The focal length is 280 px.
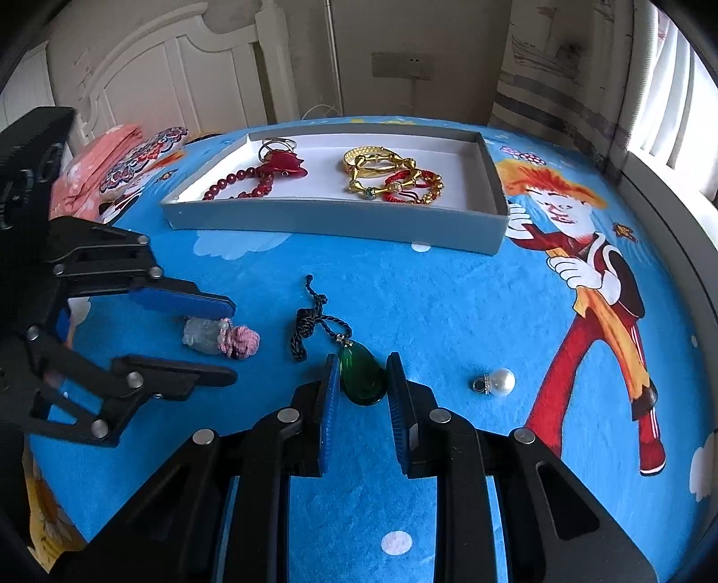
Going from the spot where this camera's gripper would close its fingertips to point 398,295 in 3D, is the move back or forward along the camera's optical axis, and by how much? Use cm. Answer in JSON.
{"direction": "forward", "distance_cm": 2.8}

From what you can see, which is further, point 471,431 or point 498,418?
point 498,418

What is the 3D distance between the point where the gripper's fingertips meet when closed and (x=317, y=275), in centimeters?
7.1

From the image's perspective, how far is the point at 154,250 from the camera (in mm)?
212

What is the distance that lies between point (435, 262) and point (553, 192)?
18.7 cm

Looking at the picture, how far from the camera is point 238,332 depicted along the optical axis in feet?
0.440

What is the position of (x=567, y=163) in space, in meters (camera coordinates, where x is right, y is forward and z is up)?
(0.293, 0.276, 0.188)

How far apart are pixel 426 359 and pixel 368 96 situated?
89.5 centimetres

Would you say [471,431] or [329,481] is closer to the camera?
[471,431]

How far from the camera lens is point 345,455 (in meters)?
0.106

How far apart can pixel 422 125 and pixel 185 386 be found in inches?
12.22

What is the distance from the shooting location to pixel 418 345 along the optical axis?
13.7 cm

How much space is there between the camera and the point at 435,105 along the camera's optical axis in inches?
27.38

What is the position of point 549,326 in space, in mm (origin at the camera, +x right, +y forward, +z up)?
(110, 135, -18)

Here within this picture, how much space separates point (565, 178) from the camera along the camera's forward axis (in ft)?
0.804

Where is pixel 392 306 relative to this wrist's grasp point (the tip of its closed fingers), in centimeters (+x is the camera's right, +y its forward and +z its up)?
(1.6, 2.3, 3.1)

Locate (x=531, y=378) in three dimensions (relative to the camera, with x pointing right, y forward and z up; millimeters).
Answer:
(88, 118, -42)

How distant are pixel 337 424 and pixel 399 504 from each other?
0.153 ft

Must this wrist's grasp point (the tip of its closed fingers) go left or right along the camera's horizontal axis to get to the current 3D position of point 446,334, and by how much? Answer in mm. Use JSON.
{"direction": "right", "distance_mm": 44}

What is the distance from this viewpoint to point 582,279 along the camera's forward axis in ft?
0.501

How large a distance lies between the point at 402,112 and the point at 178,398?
0.932 m

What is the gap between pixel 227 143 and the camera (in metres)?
0.352

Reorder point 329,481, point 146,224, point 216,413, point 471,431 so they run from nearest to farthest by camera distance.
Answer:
1. point 471,431
2. point 329,481
3. point 216,413
4. point 146,224

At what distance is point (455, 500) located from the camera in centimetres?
4.7

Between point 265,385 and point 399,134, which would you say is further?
point 399,134

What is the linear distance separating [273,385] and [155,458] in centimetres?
8.7

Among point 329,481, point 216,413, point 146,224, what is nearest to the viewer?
point 329,481
